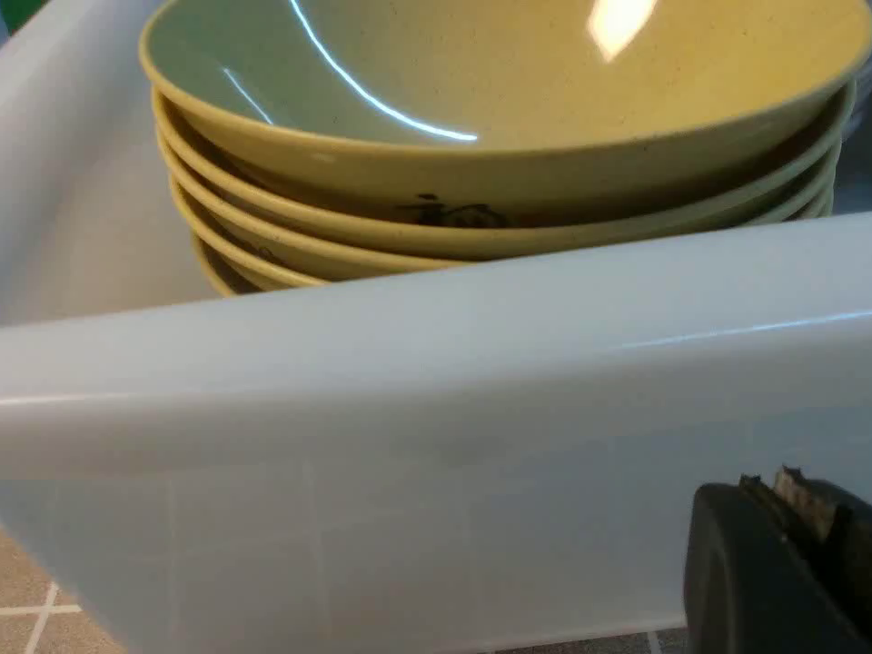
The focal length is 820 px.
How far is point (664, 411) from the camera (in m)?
0.13
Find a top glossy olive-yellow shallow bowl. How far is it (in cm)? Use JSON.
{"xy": [546, 112], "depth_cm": 33.6}
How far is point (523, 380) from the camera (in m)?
0.13
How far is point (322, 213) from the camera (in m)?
0.20
